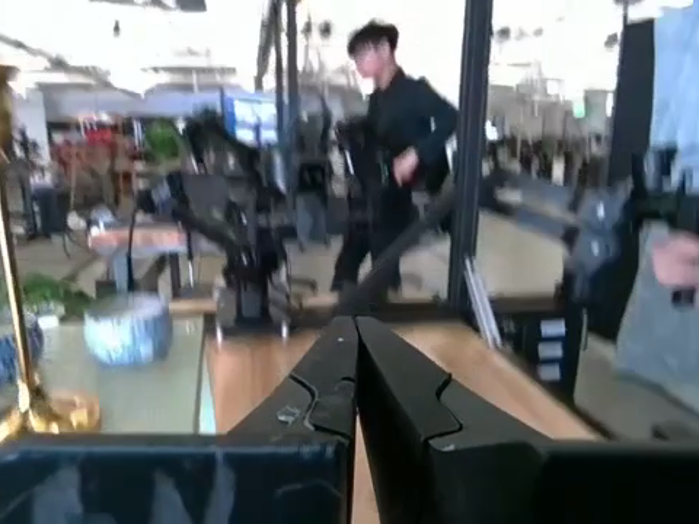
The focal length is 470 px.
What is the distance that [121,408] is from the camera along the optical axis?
10.64 inches

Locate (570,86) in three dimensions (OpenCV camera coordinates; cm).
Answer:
(186.1, -148.8, 415.2)

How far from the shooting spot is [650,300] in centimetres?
240.6

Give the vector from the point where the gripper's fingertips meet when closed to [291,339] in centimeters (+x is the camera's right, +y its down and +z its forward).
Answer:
(-9.5, 10.6, 64.8)

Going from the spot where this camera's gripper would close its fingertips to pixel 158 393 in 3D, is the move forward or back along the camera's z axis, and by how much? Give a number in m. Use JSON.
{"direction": "forward", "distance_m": 0.179}

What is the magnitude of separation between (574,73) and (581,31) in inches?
12.64

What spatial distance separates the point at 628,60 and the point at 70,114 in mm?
4668

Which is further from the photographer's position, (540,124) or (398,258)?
(540,124)

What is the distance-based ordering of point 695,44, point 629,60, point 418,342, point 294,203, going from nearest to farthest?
point 294,203 → point 418,342 → point 695,44 → point 629,60

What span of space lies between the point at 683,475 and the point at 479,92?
2.598ft

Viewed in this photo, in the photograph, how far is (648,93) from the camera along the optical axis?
2284 mm

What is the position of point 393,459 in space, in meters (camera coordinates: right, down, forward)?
(0.007, 0.030, 0.073)

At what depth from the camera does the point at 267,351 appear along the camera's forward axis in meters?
0.71

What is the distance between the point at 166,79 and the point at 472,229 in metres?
4.40

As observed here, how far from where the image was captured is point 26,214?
486.3 centimetres

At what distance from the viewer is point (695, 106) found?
2146 mm

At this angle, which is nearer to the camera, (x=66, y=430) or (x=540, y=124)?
(x=66, y=430)

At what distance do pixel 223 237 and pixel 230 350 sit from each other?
7.18 inches

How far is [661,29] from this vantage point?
2211 millimetres

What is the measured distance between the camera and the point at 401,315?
2.748ft

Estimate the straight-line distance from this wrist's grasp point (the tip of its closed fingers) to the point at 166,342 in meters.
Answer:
0.27

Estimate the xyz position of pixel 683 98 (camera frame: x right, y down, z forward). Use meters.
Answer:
(1.458, -0.717, 2.179)

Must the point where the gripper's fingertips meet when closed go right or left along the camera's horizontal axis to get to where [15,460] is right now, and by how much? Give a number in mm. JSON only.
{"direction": "left", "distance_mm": 26}

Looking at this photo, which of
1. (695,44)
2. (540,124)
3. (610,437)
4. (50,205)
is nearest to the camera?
(610,437)

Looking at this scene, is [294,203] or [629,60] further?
[629,60]

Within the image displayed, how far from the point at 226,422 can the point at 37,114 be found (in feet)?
17.24

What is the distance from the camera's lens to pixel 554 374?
2.965ft
